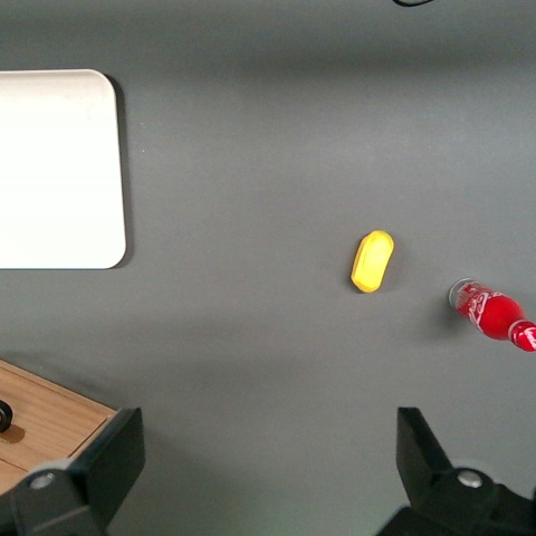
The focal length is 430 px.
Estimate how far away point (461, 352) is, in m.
0.615
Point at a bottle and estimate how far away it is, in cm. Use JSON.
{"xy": [491, 312], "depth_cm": 47.5}
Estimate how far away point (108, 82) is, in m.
0.567
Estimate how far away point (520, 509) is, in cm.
9.2
